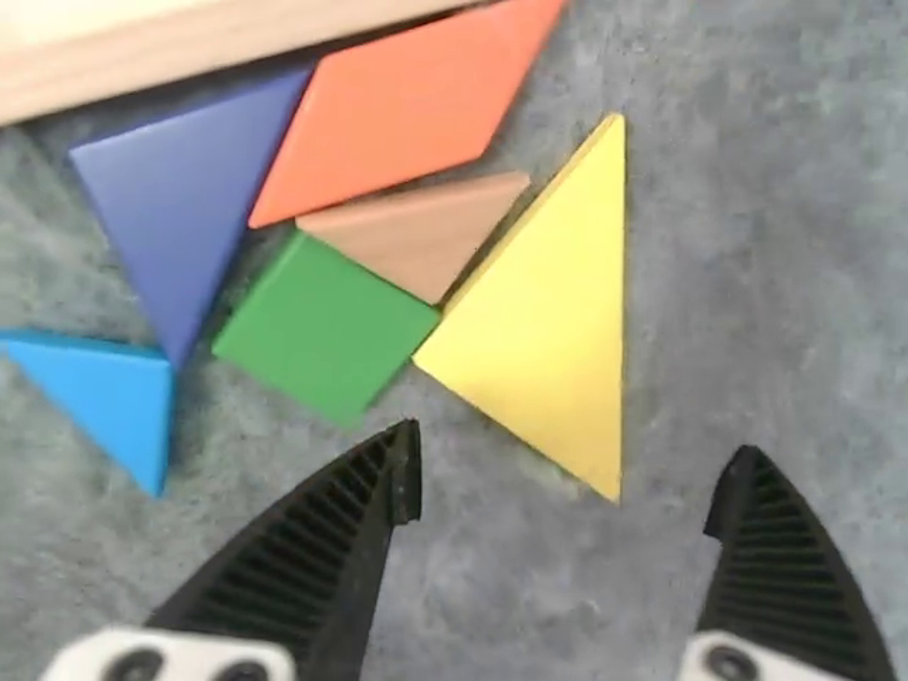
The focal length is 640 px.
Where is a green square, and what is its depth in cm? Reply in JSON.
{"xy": [324, 327], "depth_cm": 14.2}
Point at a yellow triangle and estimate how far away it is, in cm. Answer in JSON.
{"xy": [554, 319], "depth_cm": 15.1}
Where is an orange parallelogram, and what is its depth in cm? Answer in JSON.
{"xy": [413, 107], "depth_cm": 12.8}
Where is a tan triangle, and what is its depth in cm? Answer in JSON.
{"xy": [419, 229], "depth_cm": 13.7}
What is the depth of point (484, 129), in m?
0.131
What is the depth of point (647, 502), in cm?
18.2
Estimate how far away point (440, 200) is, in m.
0.135
